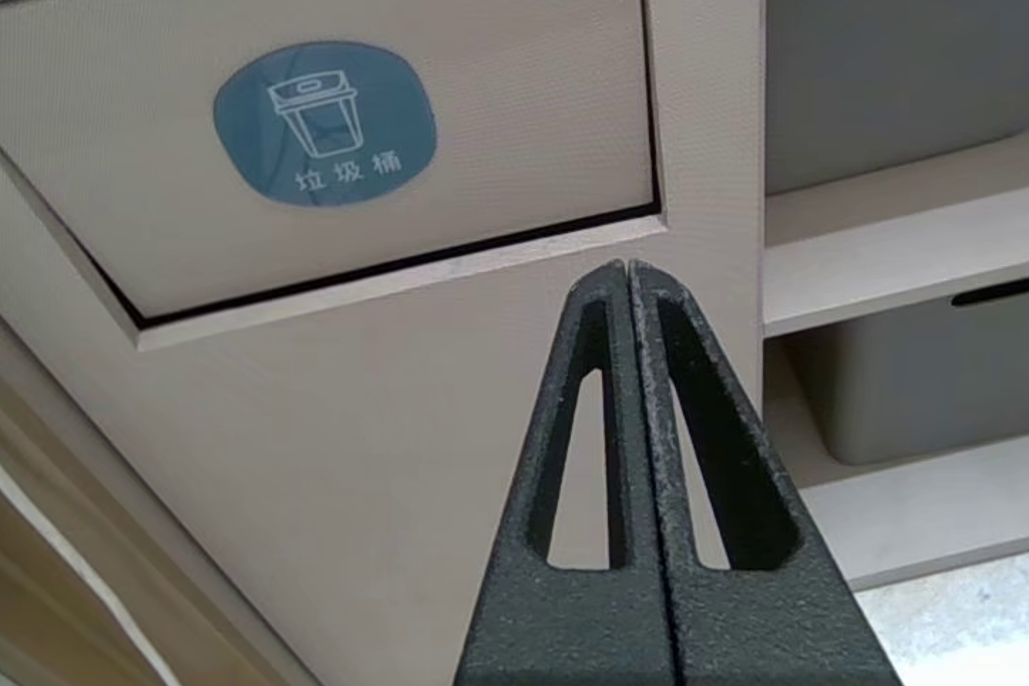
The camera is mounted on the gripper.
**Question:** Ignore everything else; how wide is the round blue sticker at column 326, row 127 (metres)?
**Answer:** Somewhere near 0.101 metres.

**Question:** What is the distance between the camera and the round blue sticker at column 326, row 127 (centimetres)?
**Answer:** Around 45.2 centimetres.

